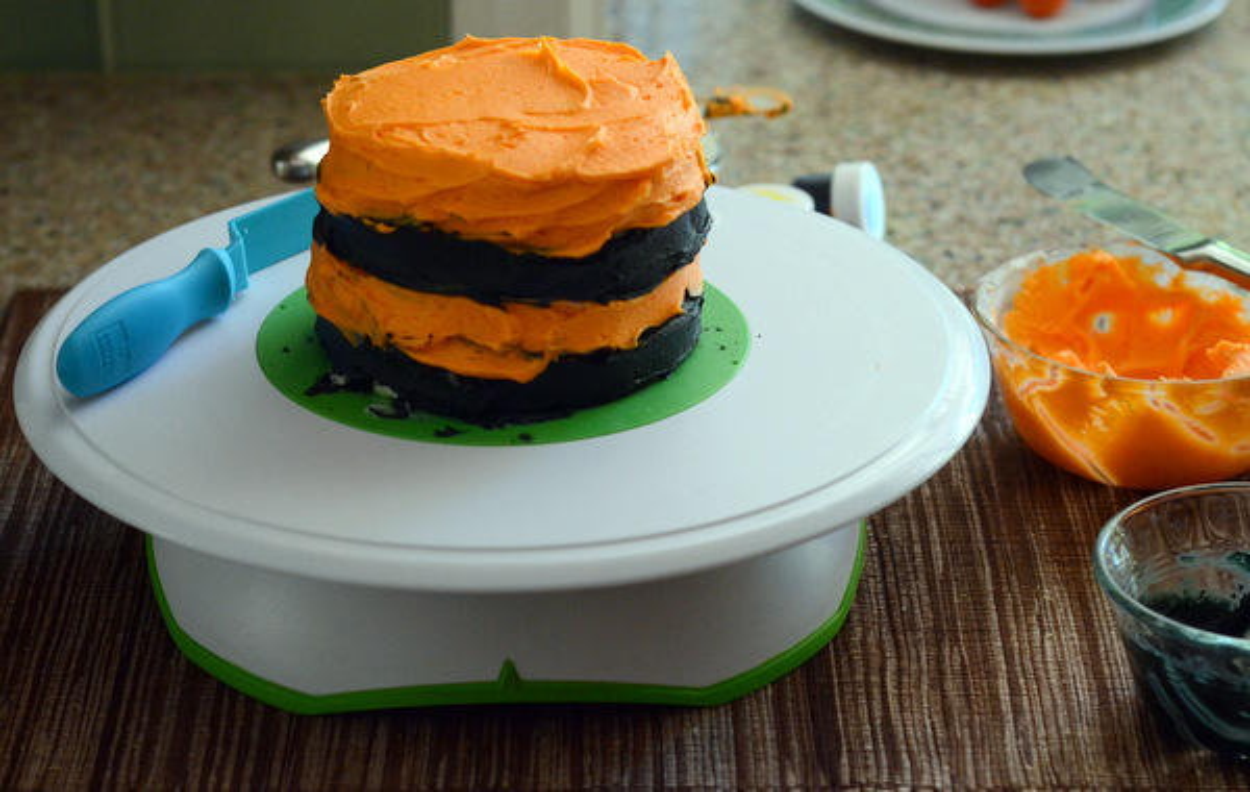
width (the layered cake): 12.2 centimeters
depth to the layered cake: 70.9 centimeters
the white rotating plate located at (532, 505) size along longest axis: 29.6 centimeters
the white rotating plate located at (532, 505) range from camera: 70.8 centimeters
